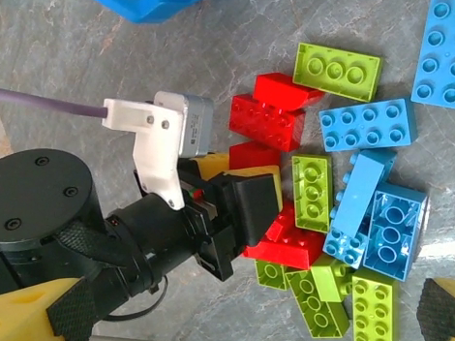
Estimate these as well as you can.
**If a gradient fades the image to black at its bottom edge, which of the lime-green plastic brick at pixel (345, 74) or the lime green lego at pixel (376, 304) would be dimmed more?
[a] the lime green lego
[b] the lime-green plastic brick**
a

**If objects were handed over in order from the top of the image to the bottom, which of the lime-green plastic brick at pixel (345, 74) or the lime green lego at pixel (376, 304) would be handed over first?
[a] the lime green lego
[b] the lime-green plastic brick**
b

**When the lime green lego at pixel (376, 304) is dragged toward the photo's centre, which side of it leads, right or left?
[a] right
[b] left**
b

**Which way should the gripper drift, left or right, to bump into the lime green lego at pixel (376, 304)?
[a] left
[b] right**
b

